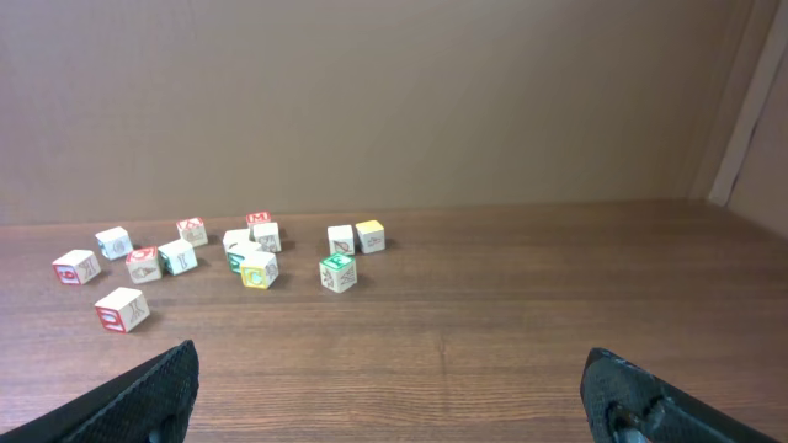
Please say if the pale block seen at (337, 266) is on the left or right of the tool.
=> Left
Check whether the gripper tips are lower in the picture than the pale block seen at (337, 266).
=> Yes
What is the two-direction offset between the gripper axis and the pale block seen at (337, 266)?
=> Left 5.9cm / down 15.4cm
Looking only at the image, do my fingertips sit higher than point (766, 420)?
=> Yes
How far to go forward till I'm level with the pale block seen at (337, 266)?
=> 30.1cm
